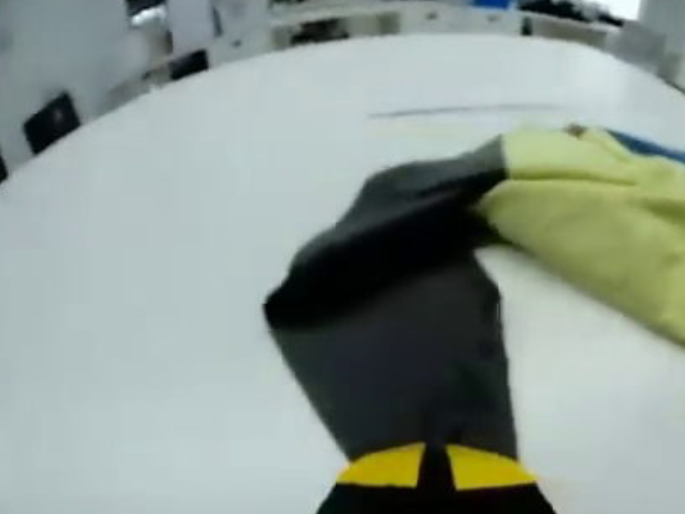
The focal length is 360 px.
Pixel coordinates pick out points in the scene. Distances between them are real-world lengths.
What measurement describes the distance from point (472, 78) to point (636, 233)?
0.395 meters

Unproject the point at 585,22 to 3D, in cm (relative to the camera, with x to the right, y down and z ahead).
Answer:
(155.6, -177.0, 173.7)

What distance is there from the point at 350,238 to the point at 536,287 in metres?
0.102

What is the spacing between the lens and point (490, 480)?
0.075 m

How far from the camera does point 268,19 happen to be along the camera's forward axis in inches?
71.43

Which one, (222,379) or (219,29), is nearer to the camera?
(222,379)

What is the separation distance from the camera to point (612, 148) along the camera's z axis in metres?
0.258

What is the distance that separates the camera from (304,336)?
170 millimetres

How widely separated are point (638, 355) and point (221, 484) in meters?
0.207

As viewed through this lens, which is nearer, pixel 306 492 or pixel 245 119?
pixel 306 492

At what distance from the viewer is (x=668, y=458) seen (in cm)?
8.7

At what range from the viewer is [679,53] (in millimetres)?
2053

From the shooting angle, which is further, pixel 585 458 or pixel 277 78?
pixel 277 78

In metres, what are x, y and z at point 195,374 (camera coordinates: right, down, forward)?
(-0.080, 0.057, 0.172)

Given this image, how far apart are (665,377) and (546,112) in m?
0.340

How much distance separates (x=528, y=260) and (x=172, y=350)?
0.211 m

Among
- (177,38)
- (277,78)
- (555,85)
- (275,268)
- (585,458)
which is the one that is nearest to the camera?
(585,458)

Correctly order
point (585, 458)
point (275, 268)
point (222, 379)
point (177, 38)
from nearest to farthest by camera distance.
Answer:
point (585, 458), point (222, 379), point (275, 268), point (177, 38)

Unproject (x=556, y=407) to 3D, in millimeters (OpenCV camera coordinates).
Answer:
(88, 64, 123)

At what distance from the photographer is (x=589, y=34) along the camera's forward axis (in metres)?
1.873

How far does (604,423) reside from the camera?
11.1 cm

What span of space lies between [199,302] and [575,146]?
0.265 meters

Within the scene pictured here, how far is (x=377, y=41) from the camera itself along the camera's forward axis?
749 mm
